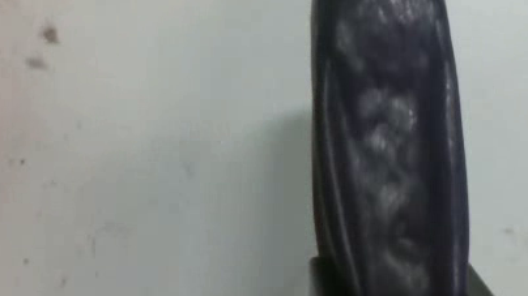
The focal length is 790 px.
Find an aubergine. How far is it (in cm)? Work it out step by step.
Pixel: (388, 161)
Edges: (315, 191), (466, 180)
Apparent size = sqrt((466 - 315)^2 + (191 - 180)^2) = 151 px
True size: about 3.2 cm
Depth = focal length * true size / apparent size = 790 * 3.2 / 151 = 16.7 cm
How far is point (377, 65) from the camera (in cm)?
16.9
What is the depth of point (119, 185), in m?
0.278
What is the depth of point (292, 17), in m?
0.287
